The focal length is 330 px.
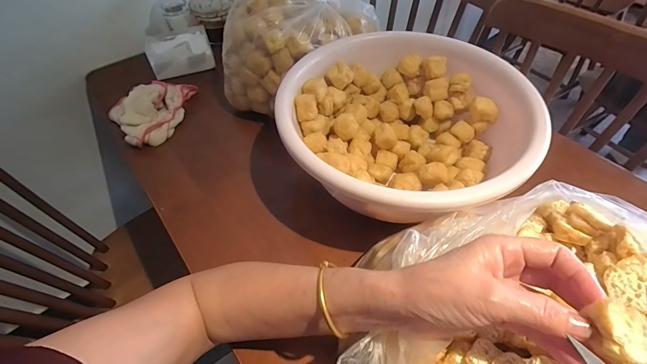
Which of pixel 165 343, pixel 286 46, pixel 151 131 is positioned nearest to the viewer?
pixel 165 343

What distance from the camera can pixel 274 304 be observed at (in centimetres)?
28.4

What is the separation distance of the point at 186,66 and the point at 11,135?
415mm

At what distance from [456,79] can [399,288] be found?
0.391 meters

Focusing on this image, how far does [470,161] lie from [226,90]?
1.361 feet

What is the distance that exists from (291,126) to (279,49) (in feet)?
0.552

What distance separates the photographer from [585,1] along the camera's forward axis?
1.174 m

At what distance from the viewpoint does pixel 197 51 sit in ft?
2.067

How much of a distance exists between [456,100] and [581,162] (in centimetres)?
22.8

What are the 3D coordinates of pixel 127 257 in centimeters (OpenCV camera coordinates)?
(-46.9, 18.1, 78.9)

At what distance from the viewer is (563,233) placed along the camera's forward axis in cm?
30.6

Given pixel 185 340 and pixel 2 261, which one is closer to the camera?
pixel 185 340

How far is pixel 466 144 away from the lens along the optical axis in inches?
19.46

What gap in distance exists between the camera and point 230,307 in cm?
29.9

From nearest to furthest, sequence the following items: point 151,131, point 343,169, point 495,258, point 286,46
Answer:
point 495,258 → point 343,169 → point 286,46 → point 151,131

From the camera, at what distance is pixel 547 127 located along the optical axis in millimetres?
392

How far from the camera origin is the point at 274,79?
0.515 m

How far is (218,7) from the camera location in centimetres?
71.5

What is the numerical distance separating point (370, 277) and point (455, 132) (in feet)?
1.088

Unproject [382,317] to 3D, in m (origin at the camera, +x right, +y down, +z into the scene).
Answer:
(0.043, 0.097, 0.236)

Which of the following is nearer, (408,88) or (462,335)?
(462,335)

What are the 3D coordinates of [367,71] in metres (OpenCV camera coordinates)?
(0.071, -0.180, 0.538)

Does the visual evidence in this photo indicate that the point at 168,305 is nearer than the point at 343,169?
Yes
